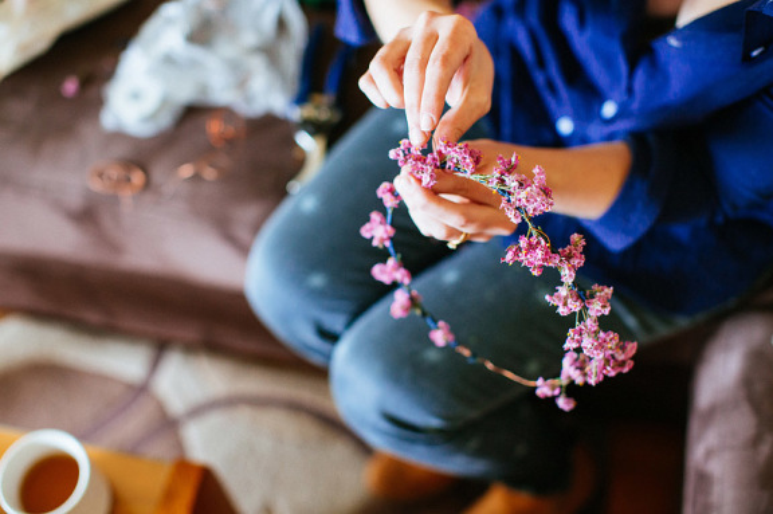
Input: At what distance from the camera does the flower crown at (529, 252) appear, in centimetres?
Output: 46 centimetres
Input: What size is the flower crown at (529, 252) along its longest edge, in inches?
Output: 7 inches
